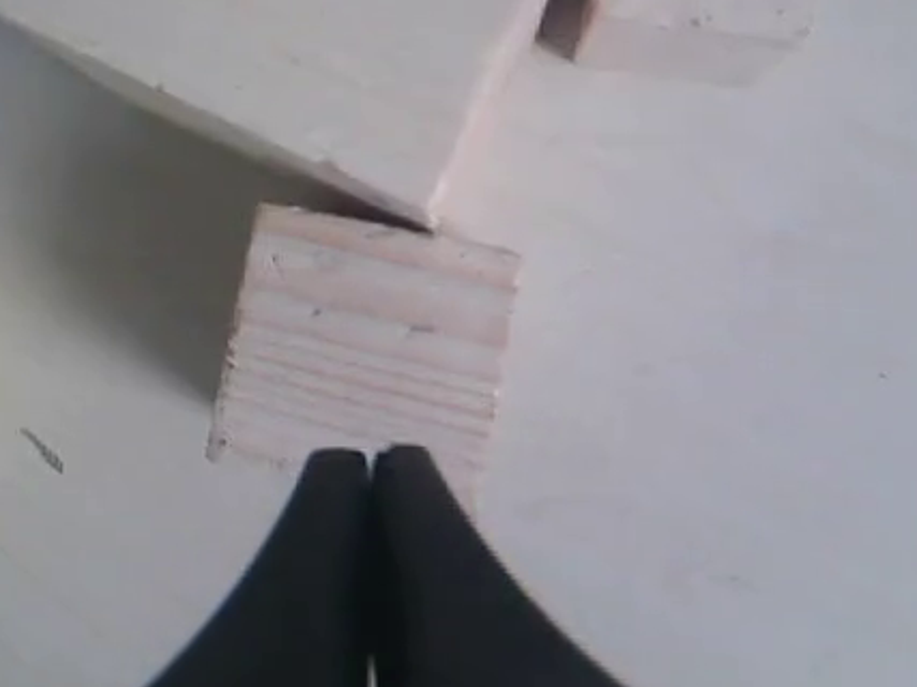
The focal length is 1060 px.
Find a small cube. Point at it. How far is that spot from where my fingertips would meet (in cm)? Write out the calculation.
Where the fingertips would meet: at (371, 531), depth ≈ 12.0 cm
Small cube: at (372, 327), depth ≈ 19.3 cm
Forward = object depth − fingertip depth = 19.3 − 12.0 = 7.3 cm
Right of the fingertips ≈ 0.1 cm
Down from the fingertips ≈ -1.7 cm
Straight-line distance = √(forward² + right² + down²) = √(7.3² + 0.1² + (-1.7)²) = 7.5 cm
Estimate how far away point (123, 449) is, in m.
0.248
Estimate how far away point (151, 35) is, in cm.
17.1
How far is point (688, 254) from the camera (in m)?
0.239
